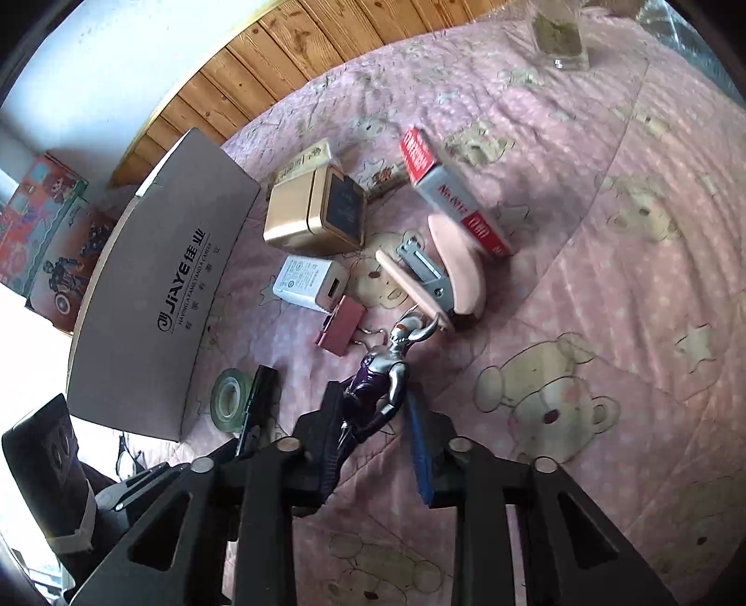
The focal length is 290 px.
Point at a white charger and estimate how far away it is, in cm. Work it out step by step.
Location: (309, 283)
Edge pixels: (303, 306), (317, 258)
Span in the image = sqrt((317 - 303)^2 + (306 - 258)^2) = 50 px
Actual span ≈ 3.1 cm
Distance = focal length * actual span / span in the image = 290 * 3.1 / 50 = 18.0 cm
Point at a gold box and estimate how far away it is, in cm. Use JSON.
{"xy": [317, 211], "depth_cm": 15.4}
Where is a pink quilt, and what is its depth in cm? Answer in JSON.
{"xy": [586, 150], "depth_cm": 13.2}
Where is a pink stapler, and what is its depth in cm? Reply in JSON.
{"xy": [452, 295], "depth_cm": 12.7}
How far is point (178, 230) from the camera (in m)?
0.22
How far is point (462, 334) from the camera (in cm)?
13.5
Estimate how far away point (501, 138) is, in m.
0.17
